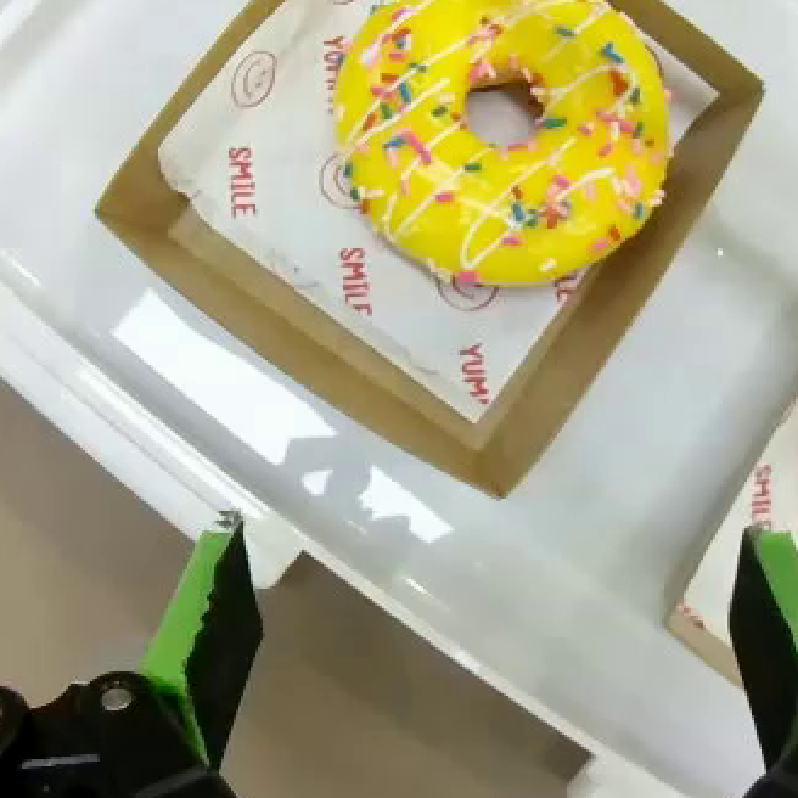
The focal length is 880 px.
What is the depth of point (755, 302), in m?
0.26
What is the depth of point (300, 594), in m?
0.24
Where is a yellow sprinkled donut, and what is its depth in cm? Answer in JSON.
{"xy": [529, 212], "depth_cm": 22.2}
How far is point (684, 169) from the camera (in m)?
0.25
